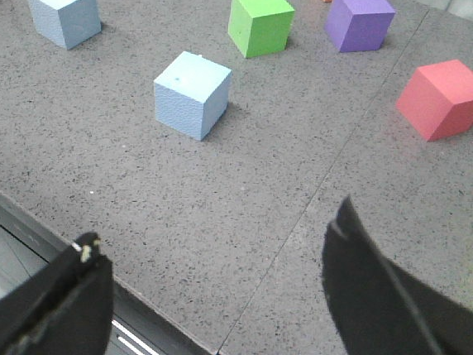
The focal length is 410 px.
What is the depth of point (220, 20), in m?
0.598
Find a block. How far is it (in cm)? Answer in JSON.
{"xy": [193, 86], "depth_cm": 41.3}
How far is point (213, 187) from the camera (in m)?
0.408
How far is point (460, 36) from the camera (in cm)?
61.5
